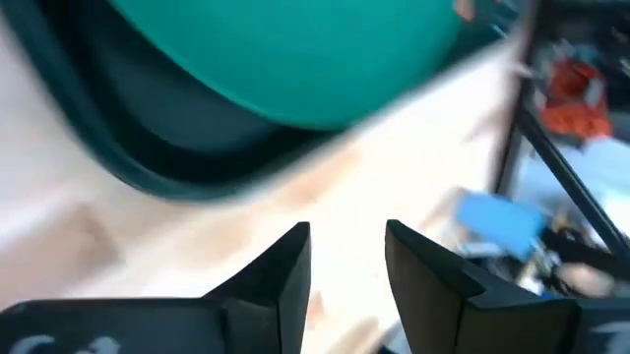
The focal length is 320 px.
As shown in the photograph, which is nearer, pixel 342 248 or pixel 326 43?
pixel 326 43

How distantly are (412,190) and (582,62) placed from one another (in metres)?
0.33

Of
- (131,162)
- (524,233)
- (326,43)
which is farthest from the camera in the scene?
(524,233)

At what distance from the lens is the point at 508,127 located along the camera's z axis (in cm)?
56.0

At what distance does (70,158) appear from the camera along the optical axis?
4.97 inches

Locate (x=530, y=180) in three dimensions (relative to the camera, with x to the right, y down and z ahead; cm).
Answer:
(41.6, 0.0, 62.0)

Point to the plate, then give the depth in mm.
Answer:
(285, 59), 170 mm

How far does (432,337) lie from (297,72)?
0.474 feet

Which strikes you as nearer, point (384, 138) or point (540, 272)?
point (384, 138)

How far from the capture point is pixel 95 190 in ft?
0.45

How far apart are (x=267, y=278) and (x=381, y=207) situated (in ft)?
0.90

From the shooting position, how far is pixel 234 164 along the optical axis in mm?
171

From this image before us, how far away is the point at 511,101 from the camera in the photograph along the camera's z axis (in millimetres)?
525

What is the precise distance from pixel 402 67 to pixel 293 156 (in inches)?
3.80

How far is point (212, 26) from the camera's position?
0.14 m

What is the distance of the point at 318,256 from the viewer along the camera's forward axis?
10.90 inches

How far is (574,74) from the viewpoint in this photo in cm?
45.7

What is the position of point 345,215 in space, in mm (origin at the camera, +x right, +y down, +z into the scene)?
(24, 31, 285)
